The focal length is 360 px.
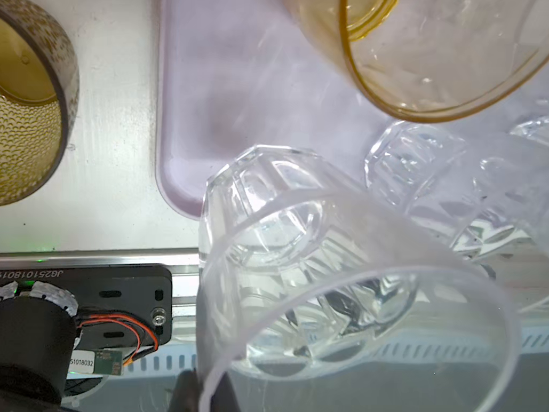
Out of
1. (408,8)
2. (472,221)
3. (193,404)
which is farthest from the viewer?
(472,221)

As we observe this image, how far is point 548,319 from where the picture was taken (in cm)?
40.1

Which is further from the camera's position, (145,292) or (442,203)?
(442,203)

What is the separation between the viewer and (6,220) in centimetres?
20.0

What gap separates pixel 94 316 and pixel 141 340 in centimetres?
4.3

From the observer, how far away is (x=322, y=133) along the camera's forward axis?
232mm

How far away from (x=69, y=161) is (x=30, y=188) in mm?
86

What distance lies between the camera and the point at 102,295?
24.1 cm

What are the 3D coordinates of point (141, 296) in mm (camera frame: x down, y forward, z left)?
(62, 252, 99)

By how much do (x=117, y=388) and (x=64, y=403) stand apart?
49 millimetres

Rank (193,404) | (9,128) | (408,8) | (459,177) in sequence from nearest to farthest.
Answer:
1. (193,404)
2. (9,128)
3. (408,8)
4. (459,177)

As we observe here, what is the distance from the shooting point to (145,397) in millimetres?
317

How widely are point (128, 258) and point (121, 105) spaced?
10.5 cm

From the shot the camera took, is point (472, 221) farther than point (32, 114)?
Yes

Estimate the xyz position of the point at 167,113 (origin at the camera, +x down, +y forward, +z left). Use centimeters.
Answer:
(-4.9, 19.4, 6.1)

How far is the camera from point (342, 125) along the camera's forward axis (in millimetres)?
234

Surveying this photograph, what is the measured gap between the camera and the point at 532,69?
14.1 cm

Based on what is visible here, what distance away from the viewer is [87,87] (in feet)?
0.58

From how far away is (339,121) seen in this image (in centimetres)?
23.2

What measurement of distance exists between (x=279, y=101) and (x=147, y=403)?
28.0 cm

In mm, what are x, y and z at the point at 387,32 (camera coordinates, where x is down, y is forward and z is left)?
(-90, 212, -60)

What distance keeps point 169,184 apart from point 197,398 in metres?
0.15

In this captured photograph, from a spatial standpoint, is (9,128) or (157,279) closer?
(9,128)
